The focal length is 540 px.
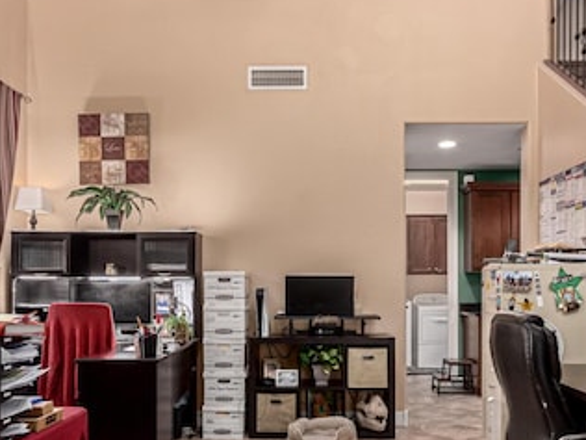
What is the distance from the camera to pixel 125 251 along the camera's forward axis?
16.3 feet

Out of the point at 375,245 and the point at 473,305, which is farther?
the point at 473,305

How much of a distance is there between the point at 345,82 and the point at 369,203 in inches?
47.6

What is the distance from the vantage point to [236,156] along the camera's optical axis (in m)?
5.40

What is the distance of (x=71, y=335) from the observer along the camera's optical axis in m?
3.57

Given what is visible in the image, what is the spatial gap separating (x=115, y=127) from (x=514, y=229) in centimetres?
506

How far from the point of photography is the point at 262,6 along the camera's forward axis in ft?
18.3

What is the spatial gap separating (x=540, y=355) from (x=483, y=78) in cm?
368

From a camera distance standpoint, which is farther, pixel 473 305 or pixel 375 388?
pixel 473 305

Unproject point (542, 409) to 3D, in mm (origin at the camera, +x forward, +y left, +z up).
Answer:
(2429, -1166, -888)

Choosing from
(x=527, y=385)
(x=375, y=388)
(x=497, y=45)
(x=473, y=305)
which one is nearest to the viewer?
(x=527, y=385)

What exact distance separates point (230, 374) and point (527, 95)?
3890mm

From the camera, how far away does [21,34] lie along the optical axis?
5430mm

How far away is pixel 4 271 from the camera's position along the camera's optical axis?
4.93 meters

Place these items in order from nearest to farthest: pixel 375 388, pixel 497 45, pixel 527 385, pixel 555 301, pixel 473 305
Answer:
pixel 527 385
pixel 555 301
pixel 375 388
pixel 497 45
pixel 473 305

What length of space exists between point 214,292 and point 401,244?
1.89 meters

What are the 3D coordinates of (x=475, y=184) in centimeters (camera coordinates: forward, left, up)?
(712, -239, 43)

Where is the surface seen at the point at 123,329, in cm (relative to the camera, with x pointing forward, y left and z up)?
(472, 152, -99)

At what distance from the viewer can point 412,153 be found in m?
6.81

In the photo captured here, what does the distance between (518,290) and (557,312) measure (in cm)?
28

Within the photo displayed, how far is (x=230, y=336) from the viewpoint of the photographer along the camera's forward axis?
470 cm

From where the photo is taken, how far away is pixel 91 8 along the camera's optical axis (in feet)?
18.3
